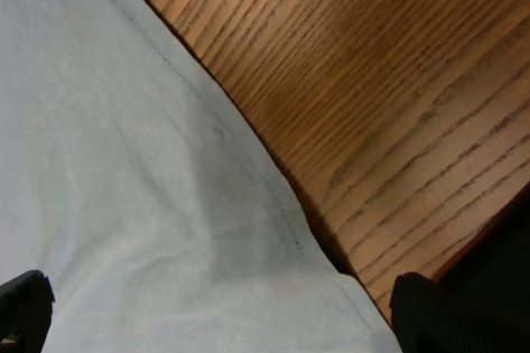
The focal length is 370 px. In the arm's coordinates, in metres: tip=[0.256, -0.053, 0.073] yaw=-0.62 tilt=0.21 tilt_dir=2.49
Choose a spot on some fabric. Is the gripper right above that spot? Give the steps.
Fabric: at (68, 160)
Going straight down, the gripper lands at: (260, 160)
Gap right in the picture ≈ -0.103 m
Gap up in the picture ≈ -0.011 m
Picture right, in the arm's axes = (cos(yaw), sin(yaw)) = (cos(-0.62), sin(-0.62)) = (0.814, -0.581)
Picture up, in the arm's axes = (-sin(yaw), cos(yaw)) = (0.581, 0.814)
Move = gap right * picture right + gap up * picture up = -0.103 * (0.814, -0.581) + (-0.011) * (0.581, 0.814) = (-0.090, 0.051) m
New position = tip + move = (0.256, -0.053) + (-0.090, 0.051) = (0.166, -0.002) m
Distance to move = sqrt((-0.090)^2 + 0.051^2) = 0.103 m
Lined up (within 0.02 m)? 0.103 >= 0.02, so no
